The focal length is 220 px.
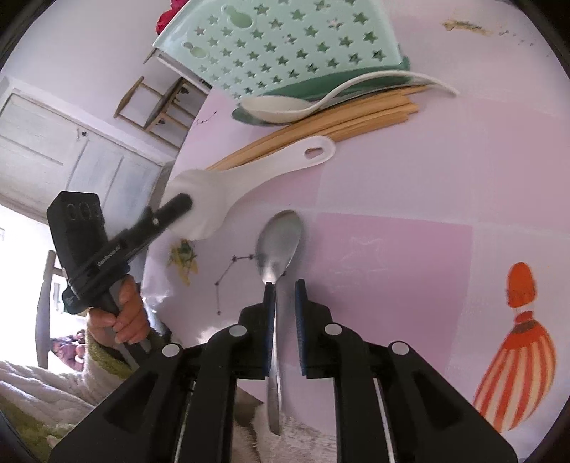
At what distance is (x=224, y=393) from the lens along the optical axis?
4.9cm

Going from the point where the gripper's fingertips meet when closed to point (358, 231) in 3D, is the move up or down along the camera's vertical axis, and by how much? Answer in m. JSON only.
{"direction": "up", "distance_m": 0.039}

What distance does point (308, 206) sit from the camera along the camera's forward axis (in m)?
0.15

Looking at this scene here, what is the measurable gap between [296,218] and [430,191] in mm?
87

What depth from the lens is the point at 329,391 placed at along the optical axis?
103mm

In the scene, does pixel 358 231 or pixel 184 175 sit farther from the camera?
pixel 184 175

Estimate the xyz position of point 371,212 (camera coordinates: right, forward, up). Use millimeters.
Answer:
(51, 120, 13)

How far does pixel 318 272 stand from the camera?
130 mm

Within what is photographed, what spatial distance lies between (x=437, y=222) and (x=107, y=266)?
257 mm

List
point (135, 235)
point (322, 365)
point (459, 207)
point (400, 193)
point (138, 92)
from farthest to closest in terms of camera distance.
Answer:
point (138, 92)
point (135, 235)
point (400, 193)
point (459, 207)
point (322, 365)

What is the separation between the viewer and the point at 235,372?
63mm

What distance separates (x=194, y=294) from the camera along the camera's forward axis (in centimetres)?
19.9

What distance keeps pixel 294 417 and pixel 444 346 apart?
4.06 inches

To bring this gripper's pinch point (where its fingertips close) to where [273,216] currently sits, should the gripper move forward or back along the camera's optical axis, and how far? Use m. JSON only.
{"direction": "forward", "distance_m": 0.029}

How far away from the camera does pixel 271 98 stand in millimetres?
168

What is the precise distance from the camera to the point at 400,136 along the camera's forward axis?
118 millimetres

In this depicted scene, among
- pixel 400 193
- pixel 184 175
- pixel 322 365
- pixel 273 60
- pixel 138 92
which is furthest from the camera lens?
pixel 138 92

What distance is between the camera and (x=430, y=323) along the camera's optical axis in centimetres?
8.4

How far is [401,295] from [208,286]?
0.16 meters

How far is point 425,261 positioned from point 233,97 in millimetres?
228

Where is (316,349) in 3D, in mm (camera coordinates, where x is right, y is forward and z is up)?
(12, 74, -43)

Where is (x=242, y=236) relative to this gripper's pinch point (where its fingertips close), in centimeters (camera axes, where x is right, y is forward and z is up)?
(-3.5, 4.9, 3.6)

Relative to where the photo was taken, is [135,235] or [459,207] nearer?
[459,207]

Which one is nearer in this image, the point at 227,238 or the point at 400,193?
the point at 400,193

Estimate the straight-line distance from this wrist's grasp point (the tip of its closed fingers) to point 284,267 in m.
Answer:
0.02

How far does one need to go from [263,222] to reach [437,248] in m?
0.12

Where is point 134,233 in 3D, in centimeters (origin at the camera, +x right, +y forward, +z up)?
(-13.9, 17.2, 0.2)
